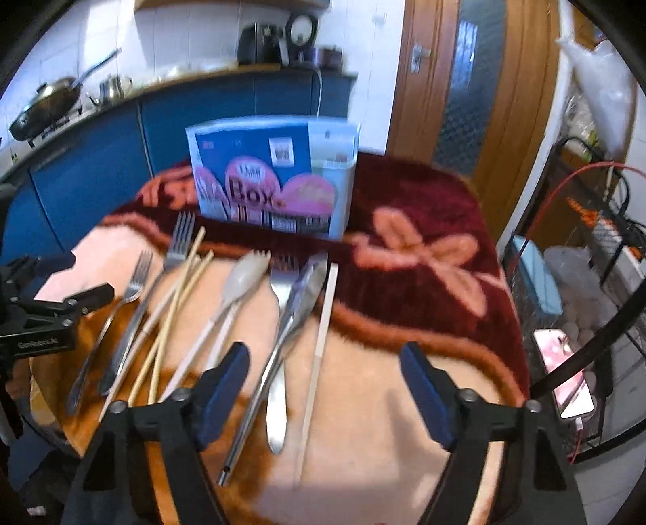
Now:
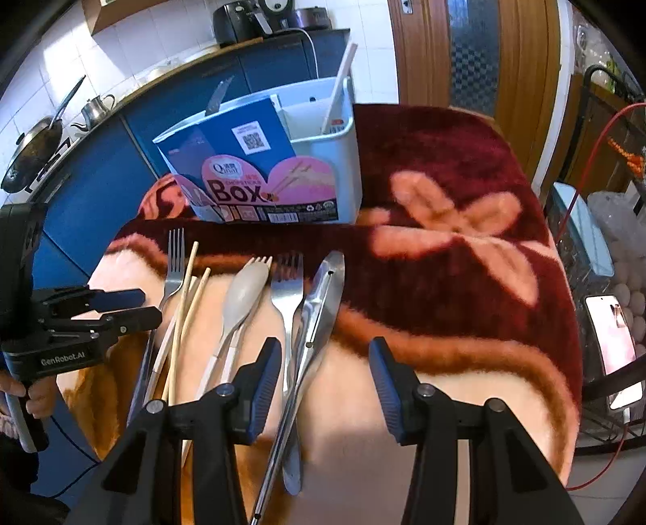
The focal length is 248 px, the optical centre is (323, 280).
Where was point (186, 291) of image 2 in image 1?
[190, 265]
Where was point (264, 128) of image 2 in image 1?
[294, 144]
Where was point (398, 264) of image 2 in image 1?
[375, 273]
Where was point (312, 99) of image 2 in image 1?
[327, 133]
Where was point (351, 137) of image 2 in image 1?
[352, 172]
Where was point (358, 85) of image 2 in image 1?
hidden
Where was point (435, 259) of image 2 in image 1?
[403, 273]
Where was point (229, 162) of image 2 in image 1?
[256, 166]
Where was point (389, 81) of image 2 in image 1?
[381, 134]
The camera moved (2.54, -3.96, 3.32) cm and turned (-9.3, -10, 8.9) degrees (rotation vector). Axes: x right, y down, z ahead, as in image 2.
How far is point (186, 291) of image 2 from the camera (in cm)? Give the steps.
Match in image 1: (190, 265)
Lens distortion: too large to triangulate
Depth ~ 18.7 cm
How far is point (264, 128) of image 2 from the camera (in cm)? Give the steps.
Match in image 1: (294, 144)
Lens distortion: too large to triangulate
Depth ~ 13.3 cm
